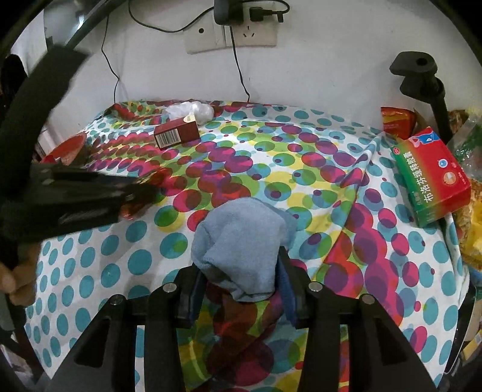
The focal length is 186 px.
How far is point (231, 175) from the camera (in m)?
0.186
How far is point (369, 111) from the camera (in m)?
0.226
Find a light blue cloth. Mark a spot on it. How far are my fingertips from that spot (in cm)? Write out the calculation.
Where the fingertips would meet: pixel (241, 255), depth ≈ 12.9 cm
Light blue cloth: pixel (241, 244), depth ≈ 9.5 cm
Ahead = object depth - fingertip depth = 9.5 - 12.9 = -3.4 cm
Right of the fingertips ≈ -0.1 cm
Down from the fingertips ≈ -1.6 cm
Straight-line distance = sqrt(ahead^2 + right^2 + down^2) = sqrt((-3.4)^2 + (-0.1)^2 + (-1.6)^2) = 3.8 cm
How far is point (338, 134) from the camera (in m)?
0.222
